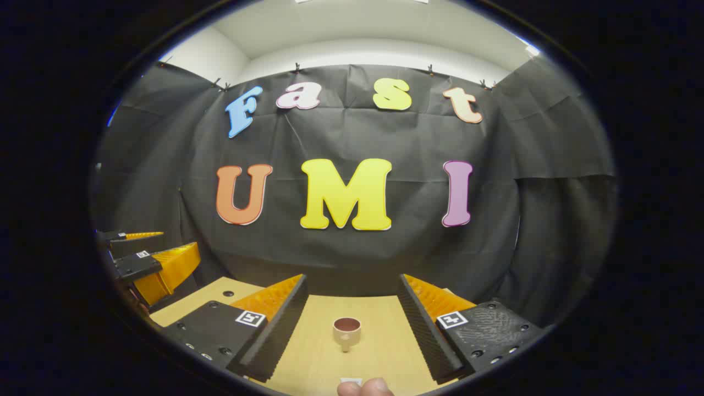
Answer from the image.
point x=216, y=273 depth from viewpoint = 670 millimeters
depth at point x=226, y=210 = 664 millimeters
point x=214, y=134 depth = 627 millimeters
depth of point x=249, y=212 = 688 millimeters
3D distance between point x=291, y=221 and point x=477, y=257 = 824 millimeters
point x=291, y=221 distance to camera = 685 millimeters
spatial distance point x=216, y=273 to point x=268, y=211 = 470 millimeters
distance from camera to point x=268, y=211 = 685 millimeters
